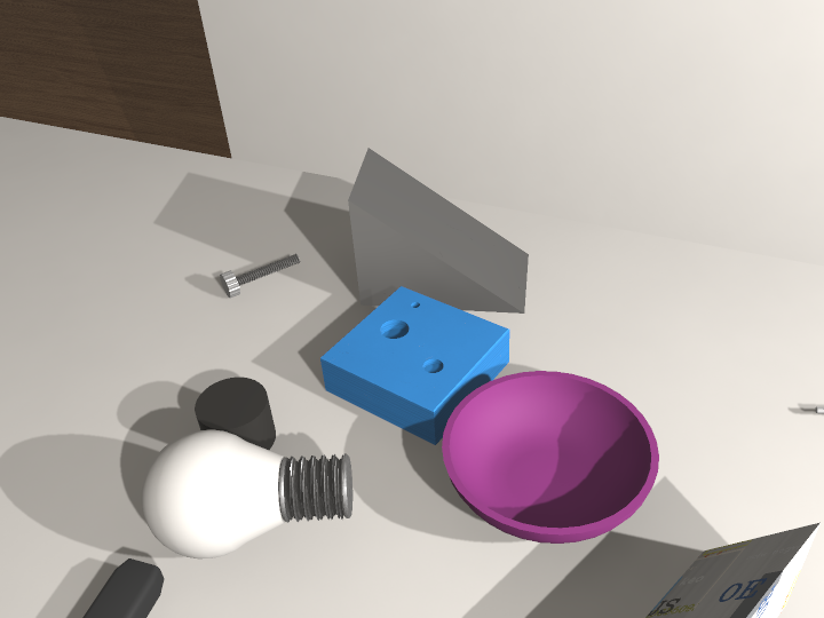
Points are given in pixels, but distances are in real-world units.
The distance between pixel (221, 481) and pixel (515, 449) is 12.9cm.
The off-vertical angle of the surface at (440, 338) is 90°.
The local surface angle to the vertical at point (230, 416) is 90°.
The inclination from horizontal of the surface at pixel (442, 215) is 37°.
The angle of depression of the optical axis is 39°.
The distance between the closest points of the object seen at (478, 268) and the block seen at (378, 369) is 0.9cm.
